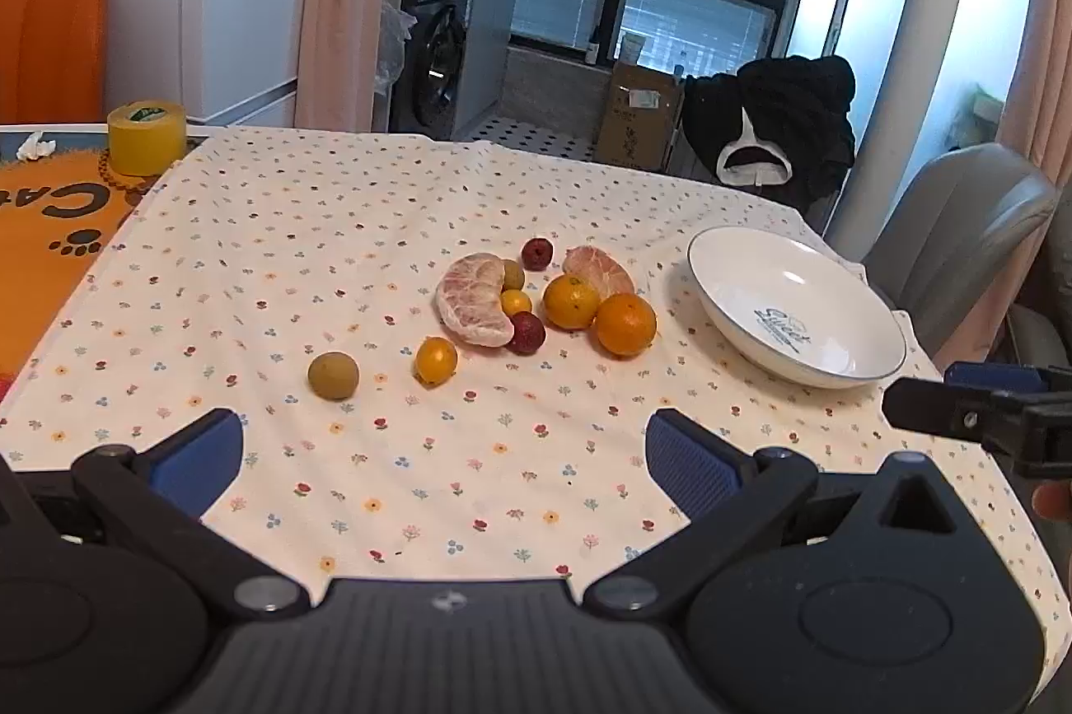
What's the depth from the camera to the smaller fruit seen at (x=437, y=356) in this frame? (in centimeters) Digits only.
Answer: 35.0
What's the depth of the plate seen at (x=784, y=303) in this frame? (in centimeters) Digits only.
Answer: 47.6
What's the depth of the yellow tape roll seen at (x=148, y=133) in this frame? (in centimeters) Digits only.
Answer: 50.6
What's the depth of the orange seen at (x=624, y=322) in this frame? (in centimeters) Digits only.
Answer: 38.7
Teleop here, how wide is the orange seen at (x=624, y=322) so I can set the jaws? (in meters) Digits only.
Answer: 0.042
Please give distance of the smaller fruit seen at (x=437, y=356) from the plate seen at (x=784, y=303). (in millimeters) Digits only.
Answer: 325
